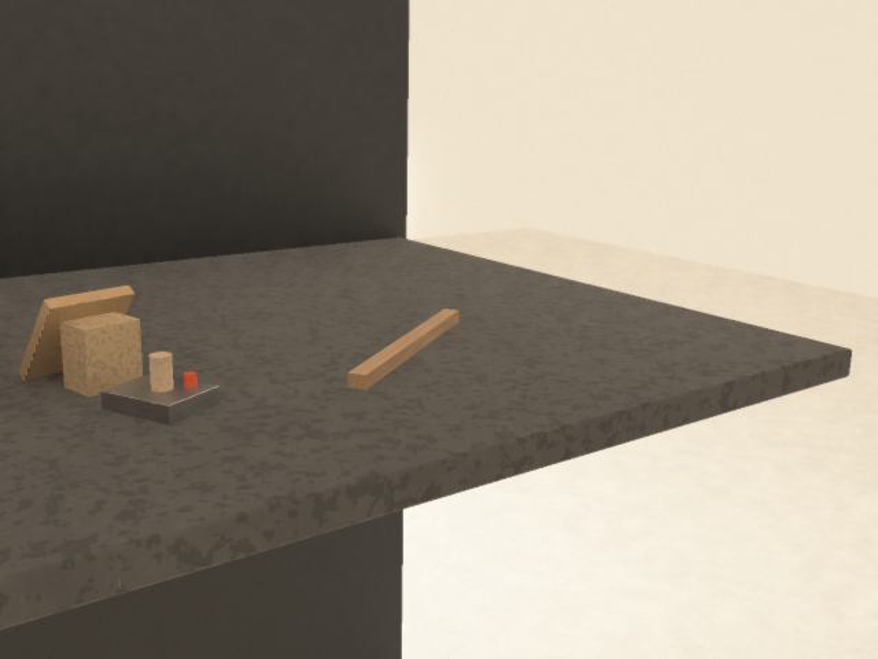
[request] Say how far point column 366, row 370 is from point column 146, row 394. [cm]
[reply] 18.5cm
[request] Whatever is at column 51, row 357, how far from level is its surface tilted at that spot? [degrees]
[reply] 54°
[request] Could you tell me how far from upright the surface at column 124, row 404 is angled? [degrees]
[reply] 1°
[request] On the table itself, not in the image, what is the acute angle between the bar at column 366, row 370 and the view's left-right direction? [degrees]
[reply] 71°
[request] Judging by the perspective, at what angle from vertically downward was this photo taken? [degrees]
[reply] 75°
